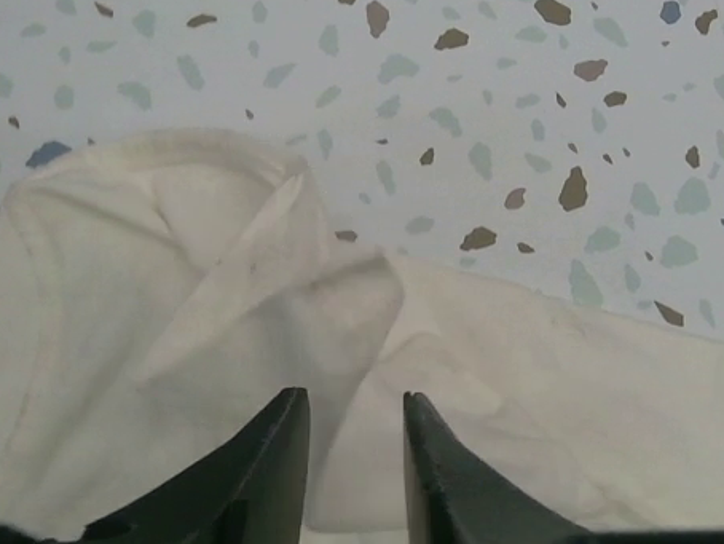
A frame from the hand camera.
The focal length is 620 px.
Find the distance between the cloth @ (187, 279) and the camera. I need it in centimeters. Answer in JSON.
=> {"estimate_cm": 27.8}
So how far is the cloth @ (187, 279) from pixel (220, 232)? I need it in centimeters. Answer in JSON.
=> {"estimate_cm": 2.6}
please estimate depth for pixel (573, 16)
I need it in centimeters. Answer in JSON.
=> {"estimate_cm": 33.8}
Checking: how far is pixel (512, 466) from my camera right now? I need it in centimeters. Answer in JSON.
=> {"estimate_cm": 26.2}
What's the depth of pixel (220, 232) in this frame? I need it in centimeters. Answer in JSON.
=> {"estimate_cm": 28.4}
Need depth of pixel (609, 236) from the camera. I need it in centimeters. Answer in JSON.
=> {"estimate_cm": 31.0}
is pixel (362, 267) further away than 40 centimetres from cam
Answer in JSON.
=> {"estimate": false}
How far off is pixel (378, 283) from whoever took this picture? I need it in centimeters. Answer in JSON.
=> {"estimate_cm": 28.6}
